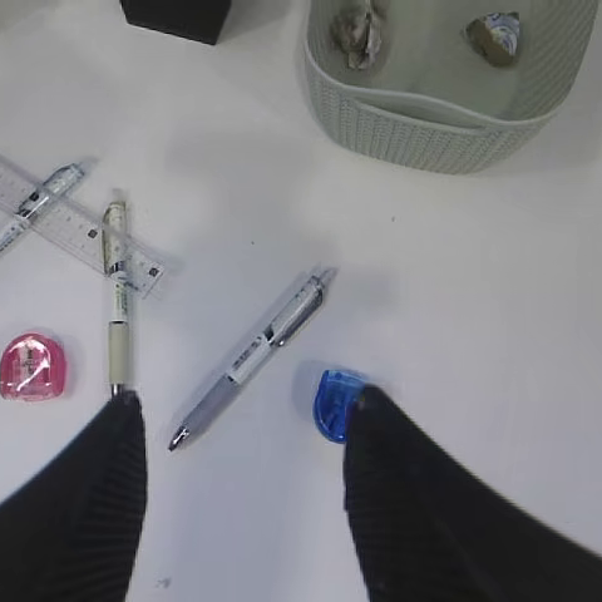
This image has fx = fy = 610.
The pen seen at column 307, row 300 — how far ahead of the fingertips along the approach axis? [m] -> 0.25 m.
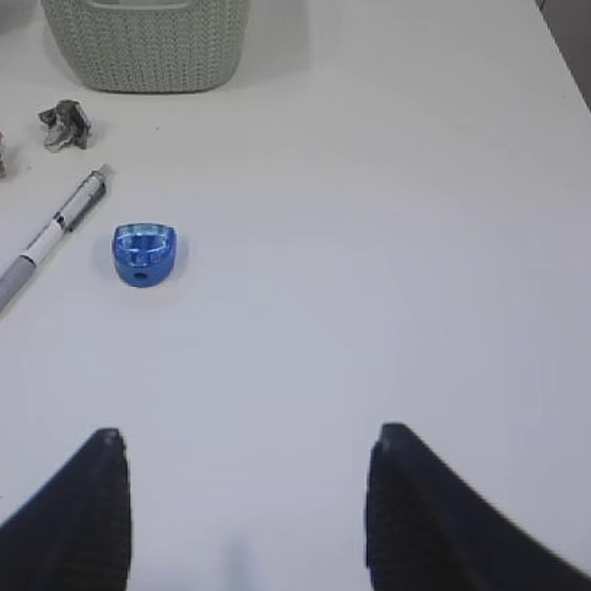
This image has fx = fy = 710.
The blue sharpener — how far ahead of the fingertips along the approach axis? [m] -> 0.30 m.
